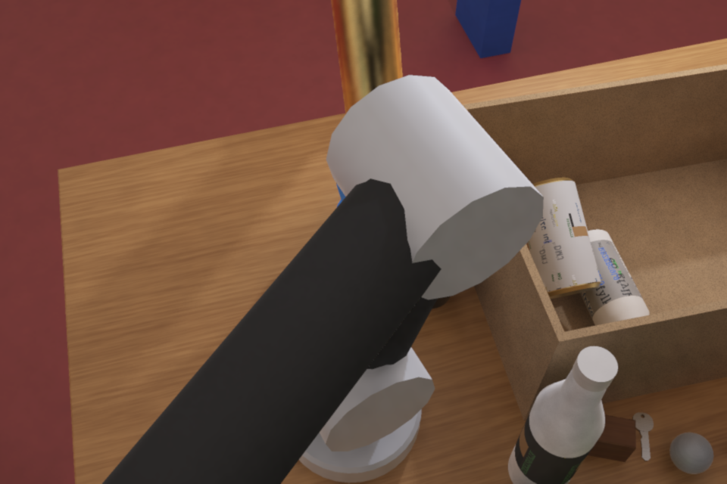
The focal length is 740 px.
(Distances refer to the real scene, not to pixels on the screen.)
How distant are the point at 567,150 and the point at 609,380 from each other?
1.375ft

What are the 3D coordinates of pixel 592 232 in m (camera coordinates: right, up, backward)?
(0.261, 0.011, -0.846)

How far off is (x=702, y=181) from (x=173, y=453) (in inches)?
31.76

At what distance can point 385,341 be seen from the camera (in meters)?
0.476

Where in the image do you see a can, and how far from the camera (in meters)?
[563,241], 0.778 meters

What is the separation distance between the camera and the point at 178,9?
2349mm

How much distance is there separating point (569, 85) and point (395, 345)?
0.639 m

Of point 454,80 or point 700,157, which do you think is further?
point 454,80

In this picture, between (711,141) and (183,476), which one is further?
(711,141)

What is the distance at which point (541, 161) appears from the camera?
91.0cm

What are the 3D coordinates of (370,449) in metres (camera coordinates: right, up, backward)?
(0.007, -0.202, -0.720)

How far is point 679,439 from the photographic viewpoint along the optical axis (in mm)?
731

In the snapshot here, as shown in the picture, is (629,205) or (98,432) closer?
(98,432)

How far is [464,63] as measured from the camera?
2202 mm

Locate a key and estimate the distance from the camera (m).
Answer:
(644, 430), 0.766 m

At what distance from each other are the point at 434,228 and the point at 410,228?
0.062ft

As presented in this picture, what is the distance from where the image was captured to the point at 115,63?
219.5cm

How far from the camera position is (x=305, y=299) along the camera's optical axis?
45.2 cm

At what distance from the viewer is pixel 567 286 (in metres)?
0.770
